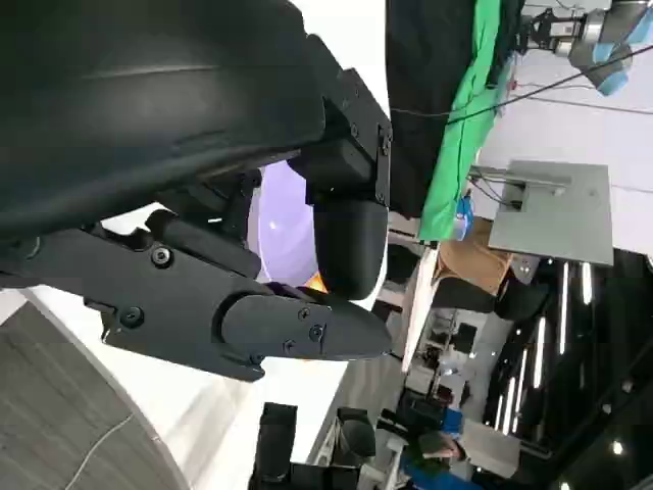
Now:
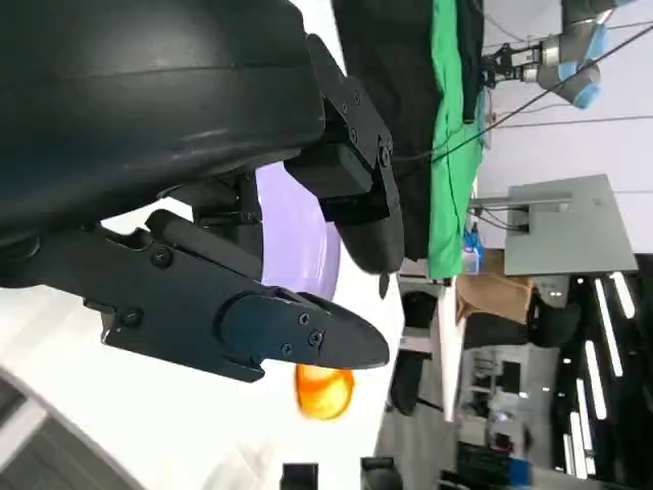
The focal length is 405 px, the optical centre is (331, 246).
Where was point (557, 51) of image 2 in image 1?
[599, 29]
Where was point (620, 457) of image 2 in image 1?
[543, 422]
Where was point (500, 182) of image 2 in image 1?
[503, 153]
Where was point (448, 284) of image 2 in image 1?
[434, 247]
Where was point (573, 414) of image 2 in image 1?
[513, 379]
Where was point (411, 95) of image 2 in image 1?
[443, 48]
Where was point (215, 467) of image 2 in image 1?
[200, 392]
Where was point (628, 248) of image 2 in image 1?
[609, 243]
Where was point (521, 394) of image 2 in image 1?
[471, 355]
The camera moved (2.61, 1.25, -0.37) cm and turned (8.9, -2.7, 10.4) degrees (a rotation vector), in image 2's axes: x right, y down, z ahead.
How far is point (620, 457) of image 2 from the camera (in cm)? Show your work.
Same point in image 1: (543, 422)
Lens distortion: small
With the camera's turn undone = (543, 422) rotated by (-8.9, 2.7, -10.4) degrees = (624, 460)
Shift in x = 624 − 620 = 4 px, too small to triangulate
Depth by eye ≈ 446.9 cm
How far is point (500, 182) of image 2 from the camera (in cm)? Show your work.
Same point in image 1: (503, 153)
Lens distortion: small
With the camera's turn undone = (503, 153) rotated by (-8.9, 2.7, -10.4) degrees = (507, 185)
Shift in x = 507 − 500 = 7 px, too small to triangulate
Depth by eye ≈ 229.8 cm
